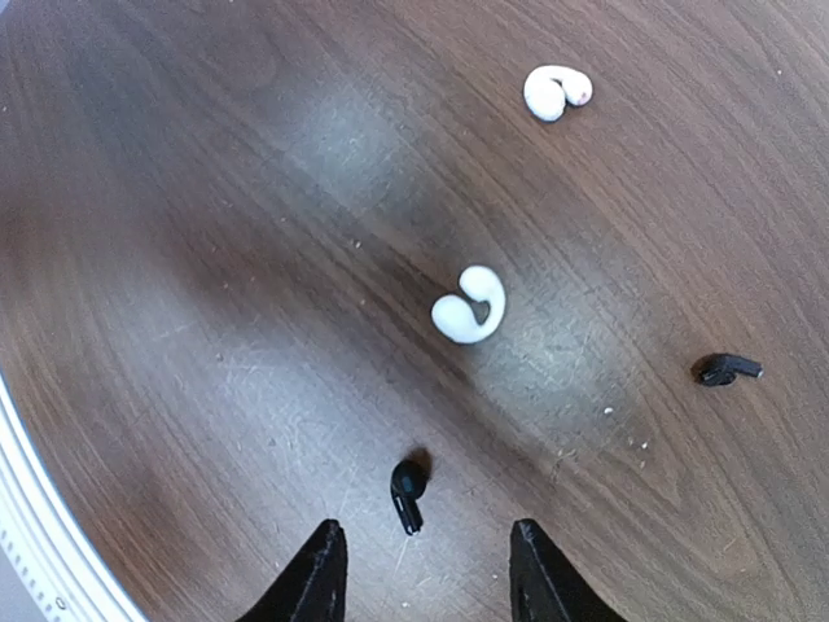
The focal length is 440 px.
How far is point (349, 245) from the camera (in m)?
0.172
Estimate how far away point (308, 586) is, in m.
0.065
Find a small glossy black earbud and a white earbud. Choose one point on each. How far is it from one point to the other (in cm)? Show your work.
Small glossy black earbud: at (409, 478), depth ≈ 15.8 cm
White earbud: at (454, 316), depth ≈ 15.2 cm
Difference in the image plane ≈ 6.3 cm
Depth difference = 15.8 - 15.2 = 0.6 cm
Total distance = sqrt(difference in the image plane^2 + depth difference^2) = sqrt(6.3^2 + 0.6^2) = 6.3 cm
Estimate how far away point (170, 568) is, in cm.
17.9
